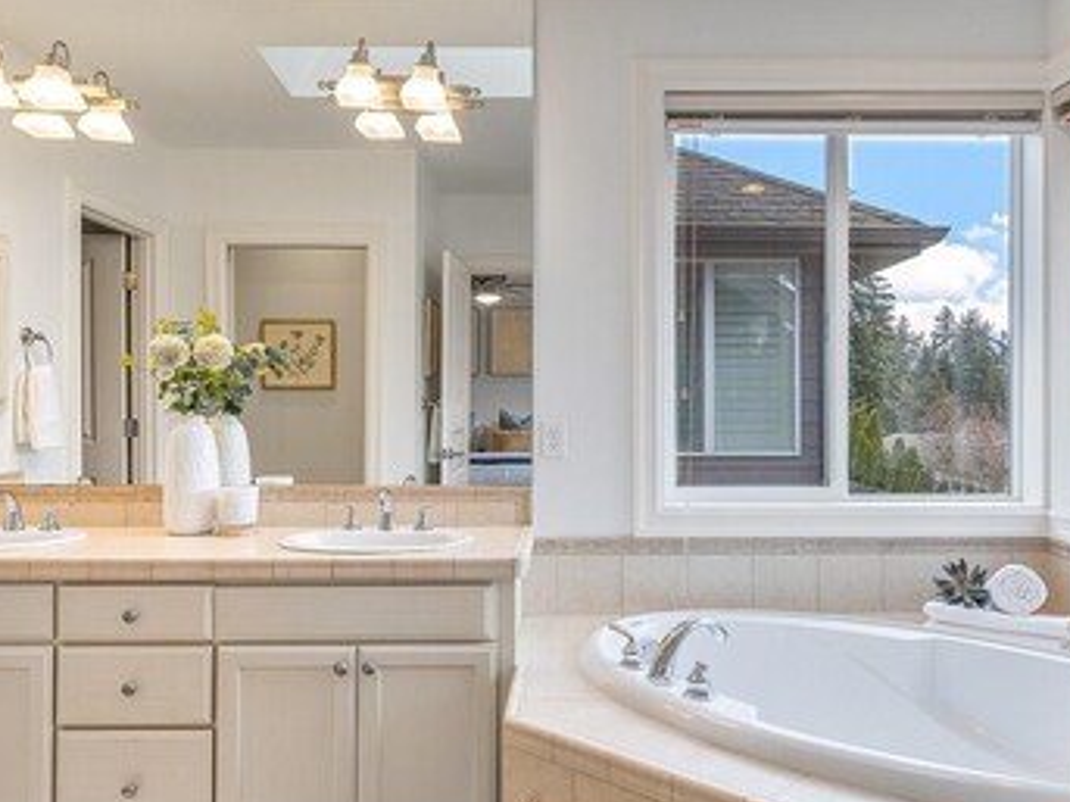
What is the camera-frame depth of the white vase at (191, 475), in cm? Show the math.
Edge pixels: (191, 415), (191, 535)
Actual size across the line of sight ≈ 33.5 cm
Size in pixels = 535 − 415 = 120 px
Focal length ≈ 990 px
Depth = focal length × actual size ÷ size in pixels = 990 × 33.5 ÷ 120 = 276.4 cm
